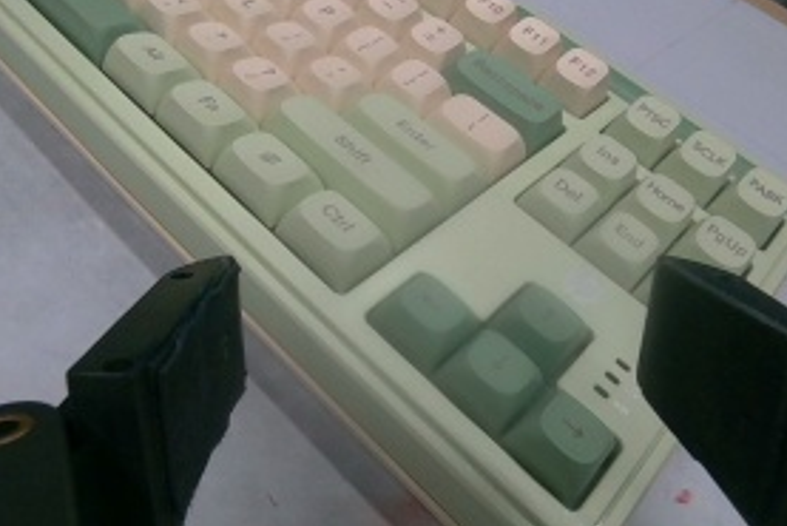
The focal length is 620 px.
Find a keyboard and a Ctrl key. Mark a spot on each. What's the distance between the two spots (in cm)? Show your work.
Keyboard: pixel (356, 123), depth: about 16.6 cm
Ctrl key: pixel (330, 234), depth: about 13.8 cm
Offset in the image plane: about 3.2 cm
Depth offset = 16.6 - 13.8 = 2.8 cm
Total distance = sqrt(offset in the image plane^2 + depth offset^2) = sqrt(3.2^2 + 2.8^2) = 4.3 cm
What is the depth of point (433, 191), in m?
0.157
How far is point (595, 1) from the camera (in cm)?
31.8
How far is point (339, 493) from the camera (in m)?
0.132
